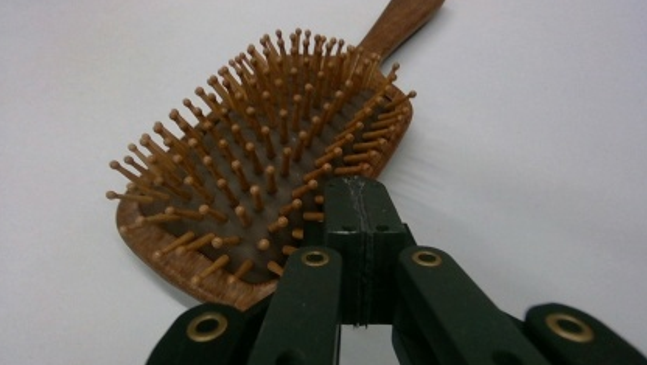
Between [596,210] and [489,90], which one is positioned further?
[489,90]

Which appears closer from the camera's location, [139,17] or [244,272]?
[244,272]

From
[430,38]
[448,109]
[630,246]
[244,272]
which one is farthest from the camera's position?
[430,38]

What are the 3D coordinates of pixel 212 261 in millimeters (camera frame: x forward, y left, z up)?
(102, 33, -24)

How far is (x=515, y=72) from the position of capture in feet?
0.639

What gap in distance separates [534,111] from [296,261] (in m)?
0.169

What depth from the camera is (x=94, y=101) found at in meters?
0.183

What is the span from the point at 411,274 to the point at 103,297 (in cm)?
12.0

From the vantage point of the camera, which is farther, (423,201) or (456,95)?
(456,95)

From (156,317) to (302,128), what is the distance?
3.46 inches

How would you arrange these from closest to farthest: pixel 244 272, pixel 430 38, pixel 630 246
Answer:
pixel 244 272 < pixel 630 246 < pixel 430 38

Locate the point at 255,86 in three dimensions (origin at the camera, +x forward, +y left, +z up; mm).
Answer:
(129, 26, 37)

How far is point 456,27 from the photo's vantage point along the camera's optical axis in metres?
0.220

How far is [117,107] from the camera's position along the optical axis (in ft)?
0.592

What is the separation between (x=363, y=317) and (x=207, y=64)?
0.581ft

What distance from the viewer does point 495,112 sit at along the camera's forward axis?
17.7cm

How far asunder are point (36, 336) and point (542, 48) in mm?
286

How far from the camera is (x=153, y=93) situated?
0.186m

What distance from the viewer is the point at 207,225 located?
10.5cm

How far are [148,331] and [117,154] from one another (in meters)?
0.089

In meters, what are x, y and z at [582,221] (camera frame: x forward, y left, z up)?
(0.142, -0.109, -0.016)

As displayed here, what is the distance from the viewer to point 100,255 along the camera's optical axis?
0.135 m

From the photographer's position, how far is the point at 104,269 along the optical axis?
0.433 ft
